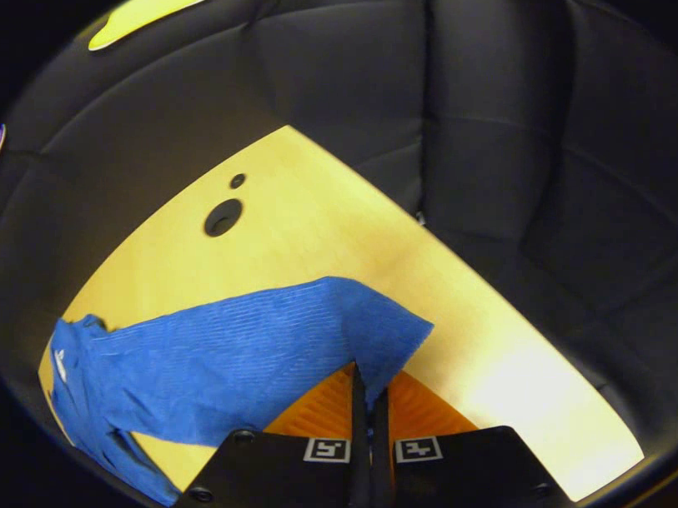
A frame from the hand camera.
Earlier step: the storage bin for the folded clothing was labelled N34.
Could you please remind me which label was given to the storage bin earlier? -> It was labelled N34.
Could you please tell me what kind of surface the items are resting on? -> They are resting on a smooth, pale yellowish surface that looks like a tabletop.
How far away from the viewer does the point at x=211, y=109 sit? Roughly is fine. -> 28 cm
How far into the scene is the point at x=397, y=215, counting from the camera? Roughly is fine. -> 21 cm
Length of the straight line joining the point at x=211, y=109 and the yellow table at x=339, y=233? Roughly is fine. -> 28 cm
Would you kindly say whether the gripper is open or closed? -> The gripper looks closed, with its fingers brought together on a piece of fabric.
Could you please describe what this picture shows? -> A gripper with orange and black fingers is pinching part of a blue garment lying on a pale yellow surface, with dark padded-looking material around it.
